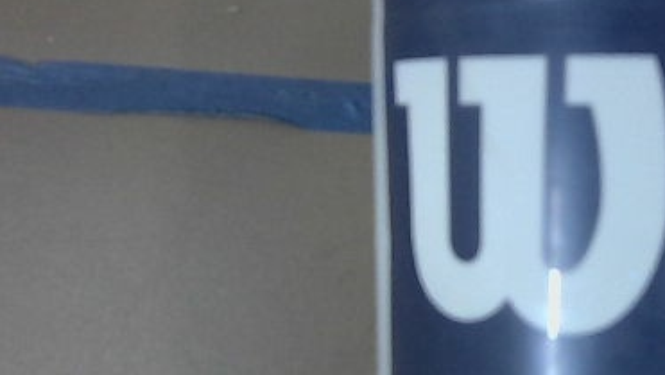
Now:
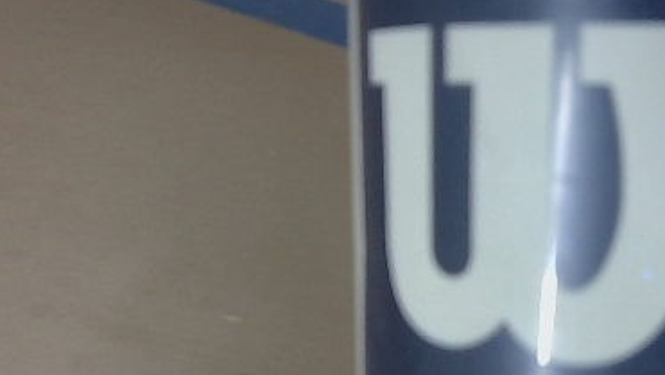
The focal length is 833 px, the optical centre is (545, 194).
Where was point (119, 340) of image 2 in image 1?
out of view
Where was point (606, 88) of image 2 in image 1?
moved
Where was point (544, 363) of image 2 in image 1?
moved
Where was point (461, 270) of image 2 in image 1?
moved
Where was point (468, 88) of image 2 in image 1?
moved
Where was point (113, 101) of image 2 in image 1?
out of view
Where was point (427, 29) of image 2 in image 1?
moved
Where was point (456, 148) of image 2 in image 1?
moved
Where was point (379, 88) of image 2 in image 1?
moved
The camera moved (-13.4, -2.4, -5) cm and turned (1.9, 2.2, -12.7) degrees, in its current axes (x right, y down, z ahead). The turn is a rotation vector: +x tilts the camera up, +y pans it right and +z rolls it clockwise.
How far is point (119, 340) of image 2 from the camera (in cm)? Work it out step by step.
In image 1: out of view, so can't triangulate
Estimated depth ≈ 20.6 cm
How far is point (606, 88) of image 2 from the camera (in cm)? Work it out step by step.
In image 1: it moved, so can't triangulate
Estimated depth ≈ 7.3 cm
